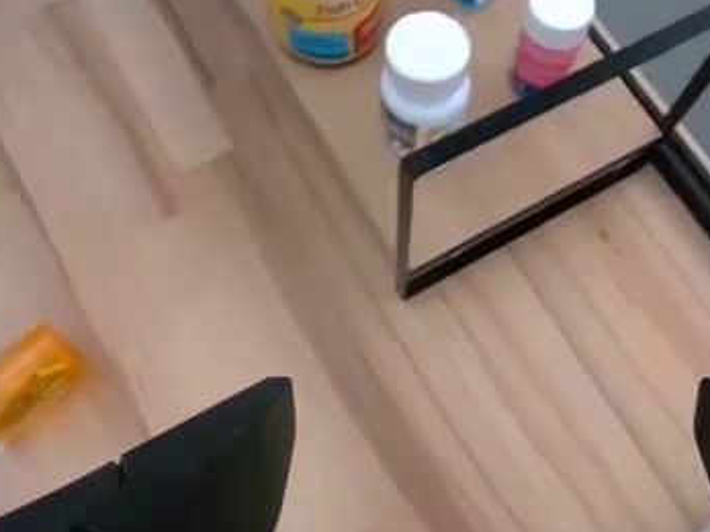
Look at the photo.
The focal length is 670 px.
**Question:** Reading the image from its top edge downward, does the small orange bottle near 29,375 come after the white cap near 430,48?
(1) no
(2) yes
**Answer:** 2

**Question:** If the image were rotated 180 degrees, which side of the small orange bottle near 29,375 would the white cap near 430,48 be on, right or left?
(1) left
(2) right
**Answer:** 1

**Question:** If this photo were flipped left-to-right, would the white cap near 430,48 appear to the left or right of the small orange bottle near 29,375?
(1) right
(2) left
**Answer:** 2

